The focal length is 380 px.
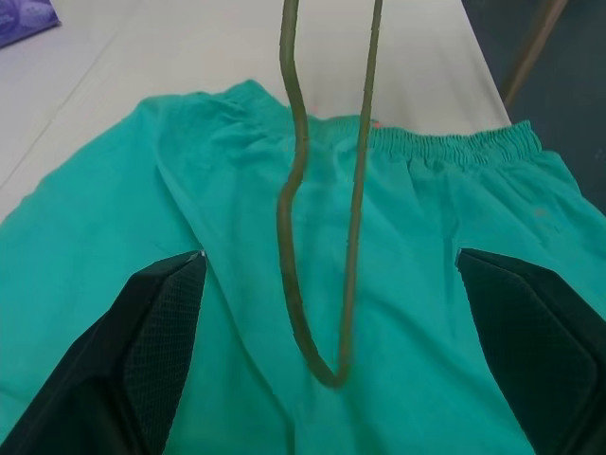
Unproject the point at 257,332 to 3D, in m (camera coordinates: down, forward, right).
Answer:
(0.050, 0.181, -0.023)

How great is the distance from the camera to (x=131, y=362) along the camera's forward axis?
0.199 feet

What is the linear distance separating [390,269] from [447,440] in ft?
0.27

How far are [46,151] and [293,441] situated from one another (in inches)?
10.64

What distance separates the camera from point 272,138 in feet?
0.86

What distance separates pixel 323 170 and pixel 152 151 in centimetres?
11.4

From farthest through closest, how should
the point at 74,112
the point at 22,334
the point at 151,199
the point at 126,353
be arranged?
the point at 74,112, the point at 151,199, the point at 22,334, the point at 126,353

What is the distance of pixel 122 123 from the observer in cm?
26.5

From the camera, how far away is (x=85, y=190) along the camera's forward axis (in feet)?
0.78

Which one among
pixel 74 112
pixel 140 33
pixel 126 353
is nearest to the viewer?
pixel 126 353

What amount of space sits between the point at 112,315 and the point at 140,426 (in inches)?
0.78

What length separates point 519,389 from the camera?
7.6cm

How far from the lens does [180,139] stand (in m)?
0.26

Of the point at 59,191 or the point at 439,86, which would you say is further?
the point at 439,86

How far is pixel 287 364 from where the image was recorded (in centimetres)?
17.1

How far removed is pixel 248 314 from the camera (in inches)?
7.34

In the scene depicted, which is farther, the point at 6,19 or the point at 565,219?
the point at 6,19

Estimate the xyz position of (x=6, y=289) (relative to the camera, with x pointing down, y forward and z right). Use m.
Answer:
(0.032, 0.197, -0.160)

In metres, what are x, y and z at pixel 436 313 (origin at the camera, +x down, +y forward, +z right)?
(0.042, 0.188, 0.067)

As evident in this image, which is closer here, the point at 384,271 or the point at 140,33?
the point at 384,271

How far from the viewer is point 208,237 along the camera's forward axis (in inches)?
8.43

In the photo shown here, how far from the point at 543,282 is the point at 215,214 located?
18.4cm

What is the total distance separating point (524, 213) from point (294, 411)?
18.1cm
